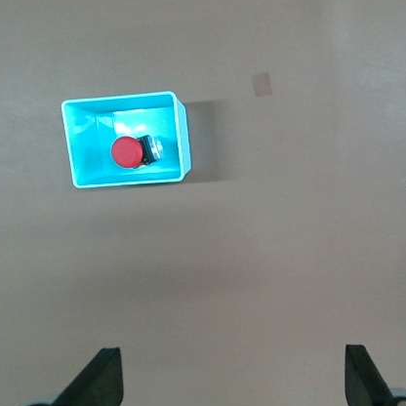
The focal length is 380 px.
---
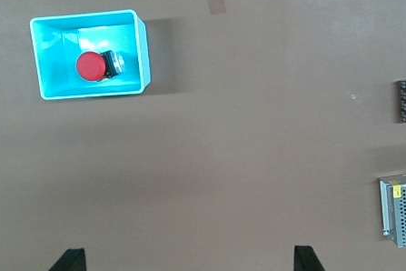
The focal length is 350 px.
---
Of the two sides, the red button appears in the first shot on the left.
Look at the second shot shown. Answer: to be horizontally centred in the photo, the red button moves right.
